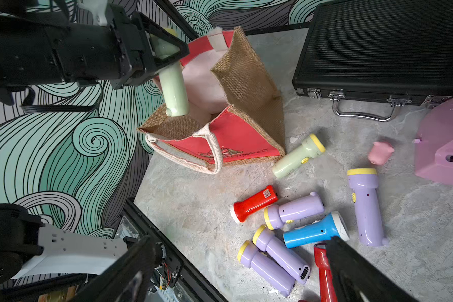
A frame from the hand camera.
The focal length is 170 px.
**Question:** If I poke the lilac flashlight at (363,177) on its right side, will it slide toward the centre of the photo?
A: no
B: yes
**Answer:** B

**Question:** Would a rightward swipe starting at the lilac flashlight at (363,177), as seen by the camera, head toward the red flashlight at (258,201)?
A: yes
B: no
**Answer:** B

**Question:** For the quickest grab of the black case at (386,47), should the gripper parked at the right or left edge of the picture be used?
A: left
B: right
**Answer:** B

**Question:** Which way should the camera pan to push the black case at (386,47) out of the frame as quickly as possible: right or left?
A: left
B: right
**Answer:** A

